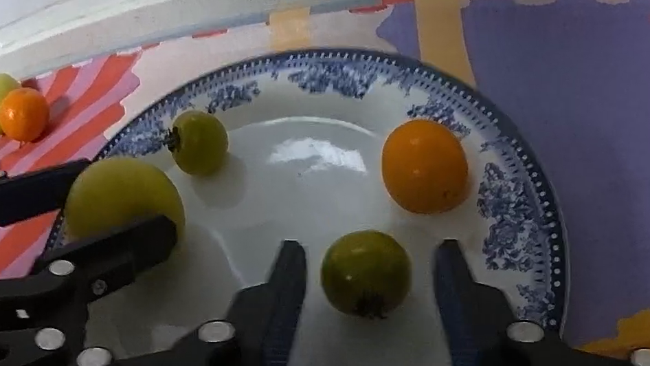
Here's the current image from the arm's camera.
Q: The orange at 422,153 doesn't move. Which way, right or left, does the small green fruit at 197,140 need to travel in the image to reach it?
1. right
2. left
A: 1. right
Q: Is the orange at 422,153 narrow enough to fit in a gripper that opens to 1.4 cm?
1. Yes
2. No
A: 2. No
